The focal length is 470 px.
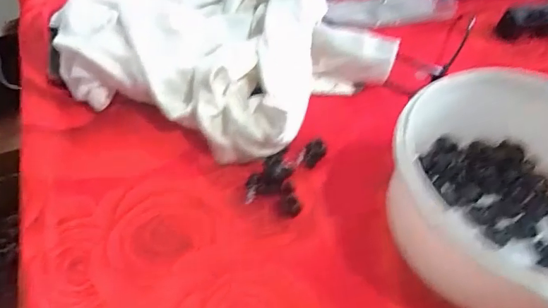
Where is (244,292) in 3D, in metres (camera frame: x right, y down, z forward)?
(-0.018, 0.086, 0.293)

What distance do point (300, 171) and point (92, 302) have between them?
166 millimetres

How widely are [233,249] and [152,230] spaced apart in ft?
0.181

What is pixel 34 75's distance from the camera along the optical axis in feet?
1.283

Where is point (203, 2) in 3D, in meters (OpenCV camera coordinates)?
(-0.067, -0.143, 0.445)

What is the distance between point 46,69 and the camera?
1.301 feet

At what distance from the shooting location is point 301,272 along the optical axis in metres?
0.306

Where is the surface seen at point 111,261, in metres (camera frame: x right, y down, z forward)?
(-0.102, 0.067, 0.297)

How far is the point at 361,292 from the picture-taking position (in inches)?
11.75

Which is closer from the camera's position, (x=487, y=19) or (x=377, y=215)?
(x=377, y=215)

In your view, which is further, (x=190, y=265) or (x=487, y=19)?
(x=487, y=19)

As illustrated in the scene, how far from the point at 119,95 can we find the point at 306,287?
20.6 cm

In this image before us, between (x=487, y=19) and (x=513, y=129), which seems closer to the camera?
(x=513, y=129)

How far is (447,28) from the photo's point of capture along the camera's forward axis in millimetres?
484

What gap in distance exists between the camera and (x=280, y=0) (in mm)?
406

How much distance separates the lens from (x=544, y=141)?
1.151 ft

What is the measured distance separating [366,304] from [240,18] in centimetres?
25.4

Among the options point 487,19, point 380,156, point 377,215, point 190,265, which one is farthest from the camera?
point 487,19

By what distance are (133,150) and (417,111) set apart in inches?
8.08

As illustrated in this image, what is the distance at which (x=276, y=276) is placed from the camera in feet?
0.994

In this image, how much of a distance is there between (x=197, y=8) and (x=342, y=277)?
0.280 m

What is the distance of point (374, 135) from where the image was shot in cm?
39.1

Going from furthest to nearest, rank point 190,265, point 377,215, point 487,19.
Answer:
point 487,19 → point 377,215 → point 190,265
